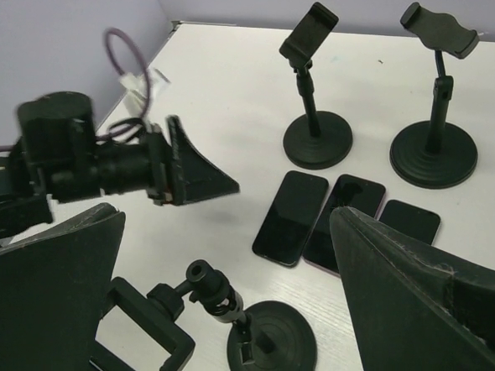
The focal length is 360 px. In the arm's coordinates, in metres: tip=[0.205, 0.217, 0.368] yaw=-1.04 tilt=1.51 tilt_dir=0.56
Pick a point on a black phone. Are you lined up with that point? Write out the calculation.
Black phone: pixel (413, 220)
Spot straight below the gripper: (329, 354)
Error right in the picture ≈ 0.132 m
Error up in the picture ≈ 0.151 m
Picture right, in the arm's axes = (cos(yaw), sin(yaw)) = (cos(-1.04), sin(-1.04)) = (0.506, -0.862)
Picture up, in the arm's axes = (-sin(yaw), cos(yaw)) = (0.862, 0.506)
Move = error right · picture right + error up · picture up = 0.132 · (0.506, -0.862) + 0.151 · (0.862, 0.506) = (0.197, -0.037) m
New position = tip + move = (0.205, 0.217) + (0.197, -0.037) = (0.402, 0.180) m
Length of the move = √(0.197² + (-0.037)²) = 0.200 m
Lined up (within 0.02 m)? 0.200 ≥ 0.02, so no
